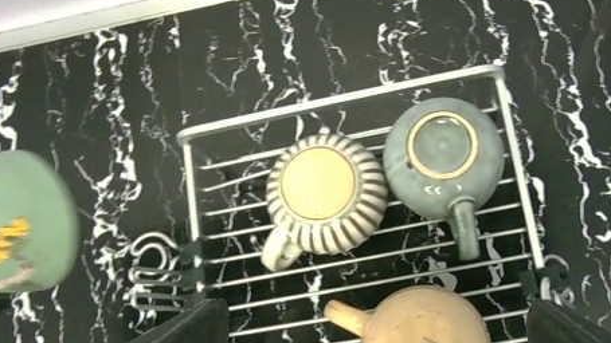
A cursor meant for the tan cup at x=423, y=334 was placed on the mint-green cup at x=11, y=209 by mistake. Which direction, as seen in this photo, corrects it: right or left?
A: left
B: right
B
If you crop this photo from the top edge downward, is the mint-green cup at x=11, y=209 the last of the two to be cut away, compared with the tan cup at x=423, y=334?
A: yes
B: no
B
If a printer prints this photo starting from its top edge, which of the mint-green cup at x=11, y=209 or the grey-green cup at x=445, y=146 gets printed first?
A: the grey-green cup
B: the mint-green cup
A
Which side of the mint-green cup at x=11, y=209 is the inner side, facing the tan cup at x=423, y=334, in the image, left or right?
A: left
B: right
B
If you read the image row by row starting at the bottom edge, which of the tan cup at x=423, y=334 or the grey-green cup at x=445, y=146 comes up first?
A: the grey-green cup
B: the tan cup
B
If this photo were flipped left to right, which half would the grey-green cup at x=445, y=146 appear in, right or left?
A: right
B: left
B
